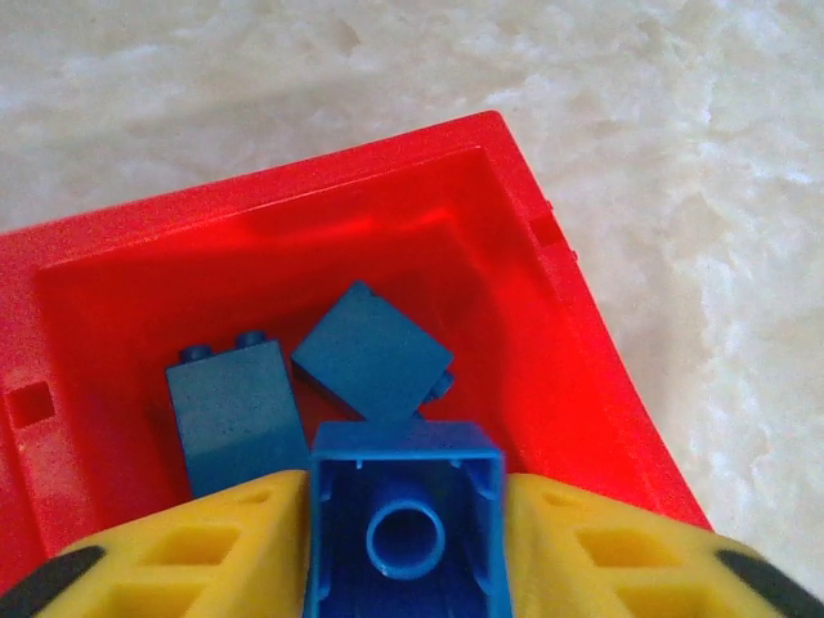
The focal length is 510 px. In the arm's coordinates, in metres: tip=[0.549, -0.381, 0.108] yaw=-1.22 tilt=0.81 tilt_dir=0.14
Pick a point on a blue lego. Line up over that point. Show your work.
Blue lego: at (406, 502)
Where the gripper would land: (407, 498)
Gap right in the image ~ -0.004 m
Gap up in the image ~ -0.001 m
Image right, in the arm's axes = (cos(yaw), sin(yaw)) = (cos(-1.22), sin(-1.22)) = (0.344, -0.939)
Image up, in the arm's axes = (-sin(yaw), cos(yaw)) = (0.939, 0.344)
Move = gap right * image right + gap up * image up = -0.004 * (0.344, -0.939) + (-0.001) * (0.939, 0.344) = (-0.002, 0.003) m
Target = tip + move = (0.549, -0.381) + (-0.002, 0.003) = (0.547, -0.378) m
Length of the move = sqrt((-0.002)**2 + 0.003**2) = 0.004 m
Already lined up (within 0.02 m)? 0.004 < 0.02, so yes
